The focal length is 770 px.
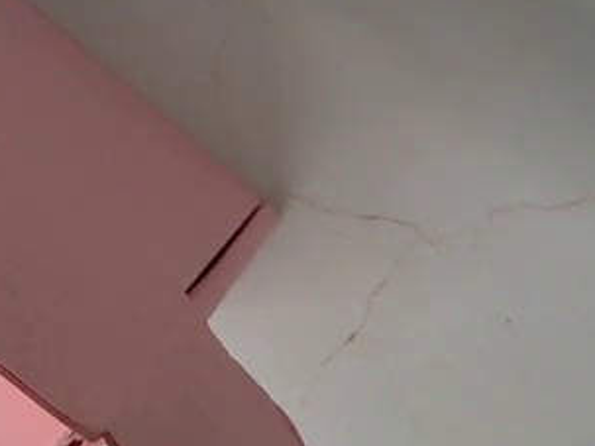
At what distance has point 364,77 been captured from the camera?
0.211 m

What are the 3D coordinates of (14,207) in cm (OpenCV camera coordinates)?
(-4.4, -0.2, 11.5)

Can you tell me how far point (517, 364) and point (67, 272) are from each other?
0.147m

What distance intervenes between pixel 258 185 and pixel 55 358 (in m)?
0.128

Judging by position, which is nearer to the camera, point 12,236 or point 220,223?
point 12,236

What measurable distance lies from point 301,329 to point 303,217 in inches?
1.26

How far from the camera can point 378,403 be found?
8.80 inches

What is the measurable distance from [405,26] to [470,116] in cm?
2.9

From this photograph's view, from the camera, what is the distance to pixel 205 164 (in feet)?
0.677

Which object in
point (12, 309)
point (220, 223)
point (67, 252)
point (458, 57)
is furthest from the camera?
point (458, 57)

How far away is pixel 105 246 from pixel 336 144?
0.334 feet

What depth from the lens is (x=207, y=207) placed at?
0.178 metres

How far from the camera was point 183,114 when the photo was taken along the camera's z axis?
0.705 feet

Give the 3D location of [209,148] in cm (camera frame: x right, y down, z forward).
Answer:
(-2.5, -2.1, 21.6)

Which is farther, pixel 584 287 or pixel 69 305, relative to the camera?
pixel 584 287

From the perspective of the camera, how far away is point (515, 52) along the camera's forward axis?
0.209 m

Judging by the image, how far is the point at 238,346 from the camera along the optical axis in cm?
22.3

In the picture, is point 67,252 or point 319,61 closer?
point 67,252

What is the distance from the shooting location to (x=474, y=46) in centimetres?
20.9

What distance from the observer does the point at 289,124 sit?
214 mm

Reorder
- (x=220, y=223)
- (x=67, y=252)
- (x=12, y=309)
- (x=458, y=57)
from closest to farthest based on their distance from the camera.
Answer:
(x=12, y=309) → (x=67, y=252) → (x=220, y=223) → (x=458, y=57)

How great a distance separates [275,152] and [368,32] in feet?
0.131

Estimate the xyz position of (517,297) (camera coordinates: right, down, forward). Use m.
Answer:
(0.058, 0.020, 0.218)
